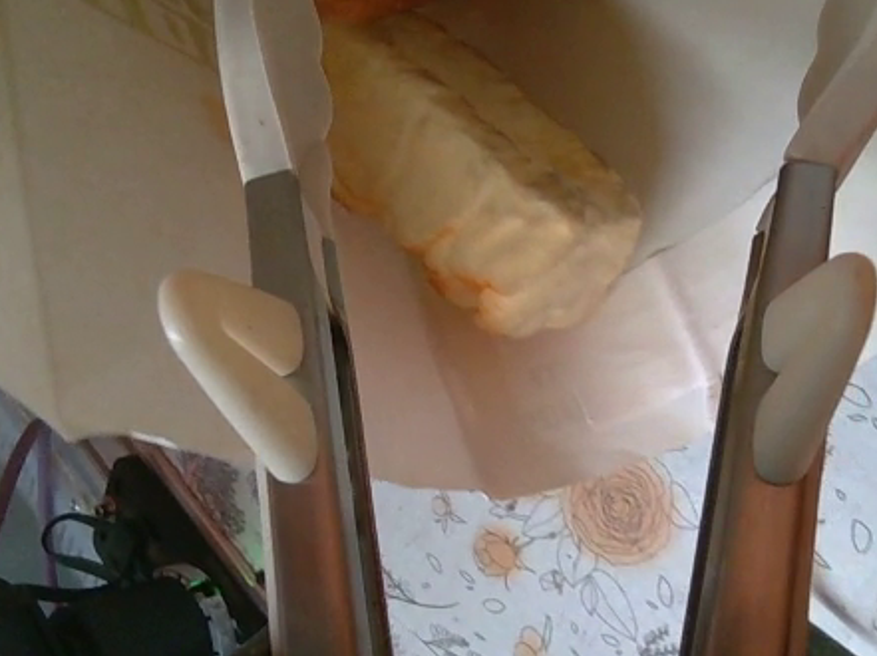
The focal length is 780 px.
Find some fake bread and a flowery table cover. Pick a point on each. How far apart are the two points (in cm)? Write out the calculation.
Fake bread: at (518, 221), depth: about 17.5 cm
Flowery table cover: at (535, 605), depth: about 27.4 cm
Offset in the image plane: about 11.4 cm
Depth offset = 27.4 - 17.5 = 9.9 cm
Total distance = sqrt(offset in the image plane^2 + depth offset^2) = sqrt(11.4^2 + 9.9^2) = 15.1 cm
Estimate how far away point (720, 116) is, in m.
0.21
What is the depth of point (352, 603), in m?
0.07
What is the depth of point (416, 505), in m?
0.30
